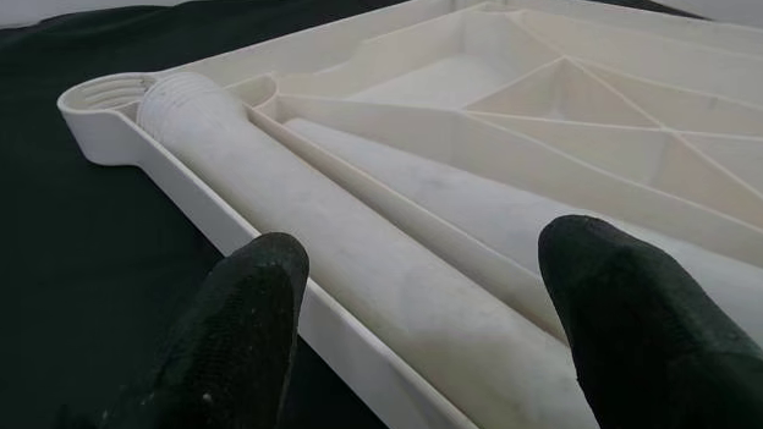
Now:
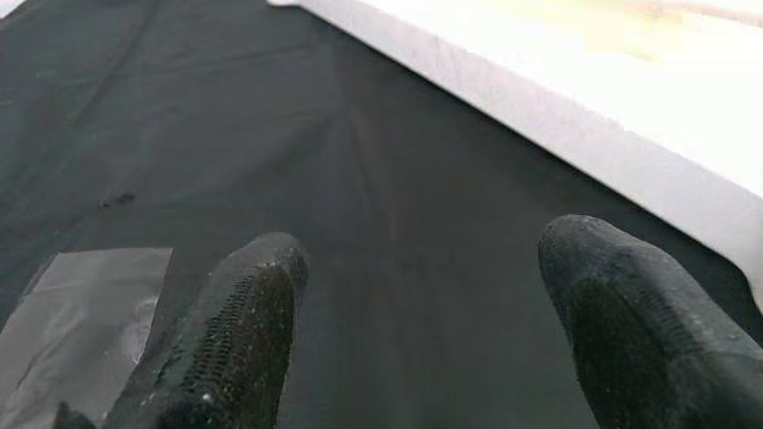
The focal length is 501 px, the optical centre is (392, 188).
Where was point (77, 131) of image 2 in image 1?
out of view
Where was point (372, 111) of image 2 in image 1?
out of view
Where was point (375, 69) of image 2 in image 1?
hidden
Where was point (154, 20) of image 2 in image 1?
out of view
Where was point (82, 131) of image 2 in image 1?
out of view
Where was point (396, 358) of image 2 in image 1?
out of view
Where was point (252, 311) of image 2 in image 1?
on the gripper
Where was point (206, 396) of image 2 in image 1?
on the gripper
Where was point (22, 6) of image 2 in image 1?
out of view
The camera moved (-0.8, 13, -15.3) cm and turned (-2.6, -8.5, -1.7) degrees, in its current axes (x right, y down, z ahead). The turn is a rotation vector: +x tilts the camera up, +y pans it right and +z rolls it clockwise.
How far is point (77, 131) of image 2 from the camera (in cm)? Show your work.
Match in image 1: out of view, so can't triangulate
Depth by eye ~ 31.4 cm
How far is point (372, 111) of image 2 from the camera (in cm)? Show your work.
Match in image 1: out of view, so can't triangulate
Depth by eye ~ 29.5 cm
